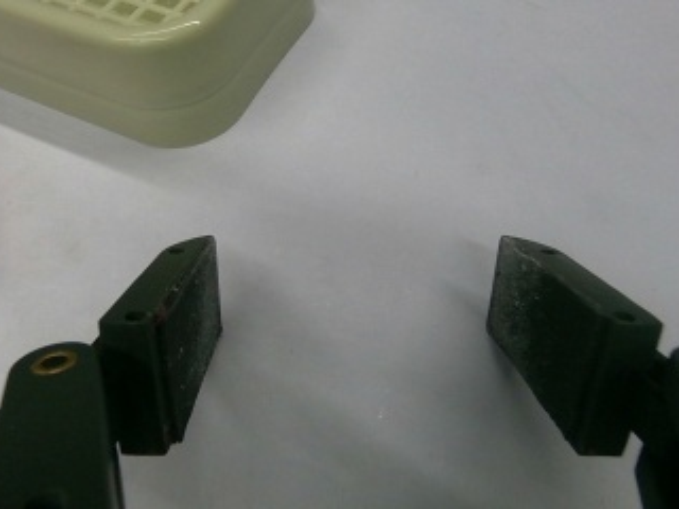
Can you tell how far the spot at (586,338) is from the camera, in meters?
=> about 0.068 meters
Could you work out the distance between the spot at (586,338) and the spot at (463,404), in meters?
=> about 0.040 meters
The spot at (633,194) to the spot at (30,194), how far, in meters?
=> about 0.164 meters
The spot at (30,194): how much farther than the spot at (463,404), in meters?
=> about 0.020 meters
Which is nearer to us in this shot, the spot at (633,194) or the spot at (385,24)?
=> the spot at (633,194)
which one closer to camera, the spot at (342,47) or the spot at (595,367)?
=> the spot at (595,367)
